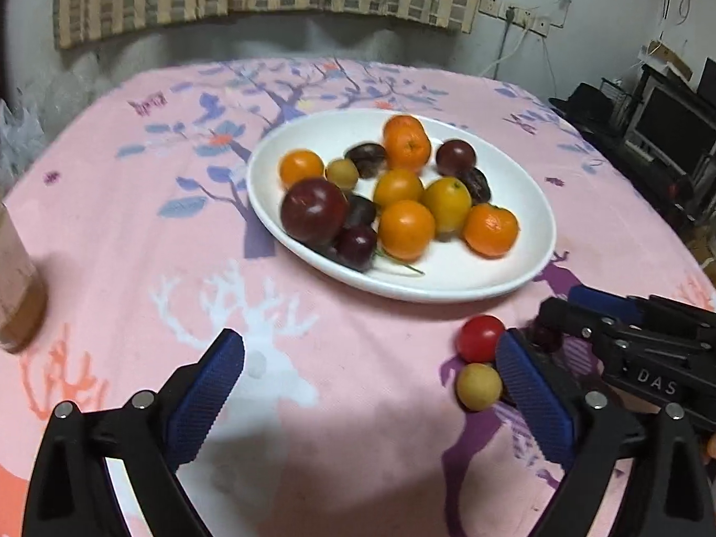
[INFO] the white plate vs the red cherry tomato closest: the red cherry tomato
